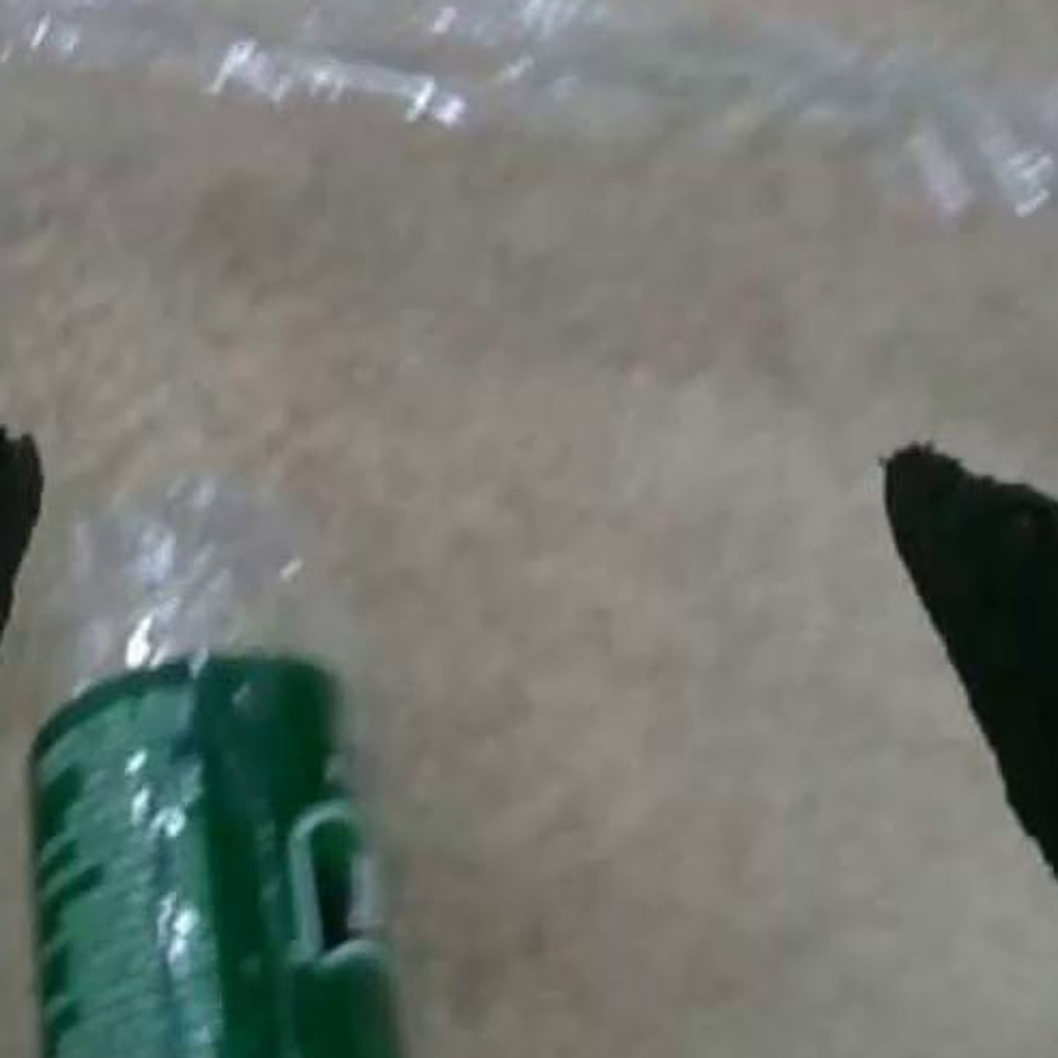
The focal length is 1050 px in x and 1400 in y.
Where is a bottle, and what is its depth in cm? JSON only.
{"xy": [213, 962], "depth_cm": 15.0}
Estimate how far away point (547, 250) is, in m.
0.299
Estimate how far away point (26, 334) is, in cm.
29.1
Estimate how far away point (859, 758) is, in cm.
23.4
